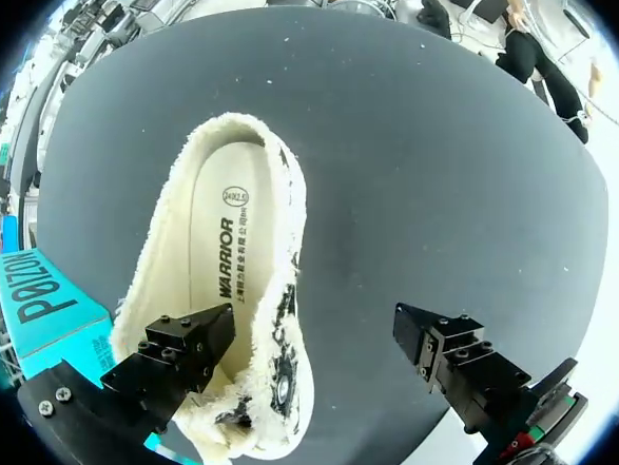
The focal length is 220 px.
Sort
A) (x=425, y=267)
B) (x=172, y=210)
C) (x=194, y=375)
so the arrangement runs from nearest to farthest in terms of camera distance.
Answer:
(x=194, y=375) < (x=172, y=210) < (x=425, y=267)

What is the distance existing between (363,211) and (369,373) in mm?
131

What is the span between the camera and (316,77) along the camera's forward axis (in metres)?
0.141

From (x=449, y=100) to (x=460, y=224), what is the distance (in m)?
0.104

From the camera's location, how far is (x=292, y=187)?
101 mm

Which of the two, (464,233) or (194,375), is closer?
(194,375)

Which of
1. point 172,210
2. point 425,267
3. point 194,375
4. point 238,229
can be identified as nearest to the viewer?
point 194,375

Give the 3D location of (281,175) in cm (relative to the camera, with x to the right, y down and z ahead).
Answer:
(-1.3, -2.5, 9.7)

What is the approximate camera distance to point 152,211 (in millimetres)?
157

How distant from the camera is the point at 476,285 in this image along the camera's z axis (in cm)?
14.1

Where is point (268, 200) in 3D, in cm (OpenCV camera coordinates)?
(-2.2, -1.7, 11.6)

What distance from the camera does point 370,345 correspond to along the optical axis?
15.0 cm

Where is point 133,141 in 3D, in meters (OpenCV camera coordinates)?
(-0.175, -0.089, 0.155)

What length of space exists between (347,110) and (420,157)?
2.46 inches

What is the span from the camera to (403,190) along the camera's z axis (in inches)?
5.59

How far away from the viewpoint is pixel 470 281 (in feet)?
0.464

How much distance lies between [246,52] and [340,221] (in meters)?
0.171

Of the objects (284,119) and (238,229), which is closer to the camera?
(238,229)

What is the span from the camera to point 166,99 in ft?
0.494

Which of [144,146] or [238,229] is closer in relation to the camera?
[238,229]

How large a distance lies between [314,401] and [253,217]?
16.7 centimetres

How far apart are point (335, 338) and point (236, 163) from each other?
0.137 meters

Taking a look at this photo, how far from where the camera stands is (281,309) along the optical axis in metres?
0.072
